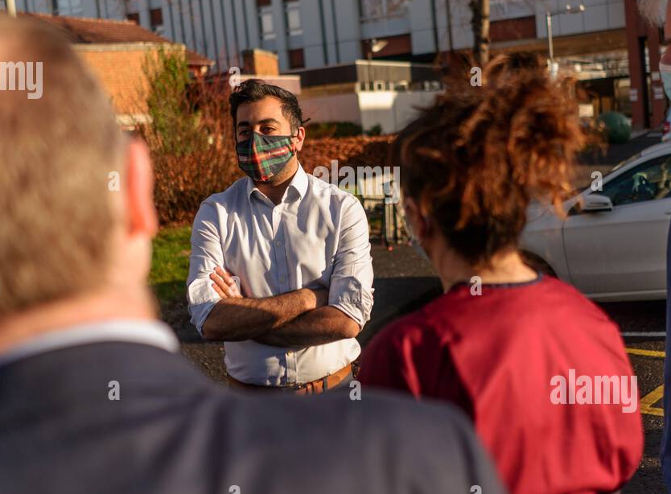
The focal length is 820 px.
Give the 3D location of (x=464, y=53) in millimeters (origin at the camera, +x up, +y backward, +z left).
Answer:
(586, -2463, -391)

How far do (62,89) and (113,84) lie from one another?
27716 millimetres

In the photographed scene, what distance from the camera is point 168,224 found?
13.2m

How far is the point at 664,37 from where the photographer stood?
2348 mm

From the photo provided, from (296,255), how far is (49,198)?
255 cm

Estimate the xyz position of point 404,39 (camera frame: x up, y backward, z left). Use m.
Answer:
(10.64, -41.84, -3.53)

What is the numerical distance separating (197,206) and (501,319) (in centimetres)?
1254

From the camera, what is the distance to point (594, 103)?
2.10 m

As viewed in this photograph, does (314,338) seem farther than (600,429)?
Yes

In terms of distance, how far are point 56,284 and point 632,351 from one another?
725 cm

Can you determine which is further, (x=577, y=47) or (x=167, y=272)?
(x=577, y=47)

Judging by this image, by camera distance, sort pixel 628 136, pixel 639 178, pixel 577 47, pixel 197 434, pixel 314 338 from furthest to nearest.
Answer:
pixel 577 47 > pixel 628 136 > pixel 639 178 > pixel 314 338 > pixel 197 434

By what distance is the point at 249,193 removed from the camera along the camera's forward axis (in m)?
3.55

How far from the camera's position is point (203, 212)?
3495mm

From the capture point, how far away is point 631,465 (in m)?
1.59

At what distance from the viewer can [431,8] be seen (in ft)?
132

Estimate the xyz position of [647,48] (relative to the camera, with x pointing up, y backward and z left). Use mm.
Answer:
(8654, -35301, -13609)

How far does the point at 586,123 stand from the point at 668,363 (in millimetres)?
849

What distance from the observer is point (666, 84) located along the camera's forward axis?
257 centimetres

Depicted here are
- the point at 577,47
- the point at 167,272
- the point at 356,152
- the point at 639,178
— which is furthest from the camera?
the point at 577,47

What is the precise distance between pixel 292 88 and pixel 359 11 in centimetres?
1606

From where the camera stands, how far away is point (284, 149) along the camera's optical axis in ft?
11.7

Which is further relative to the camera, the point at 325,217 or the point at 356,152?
the point at 356,152
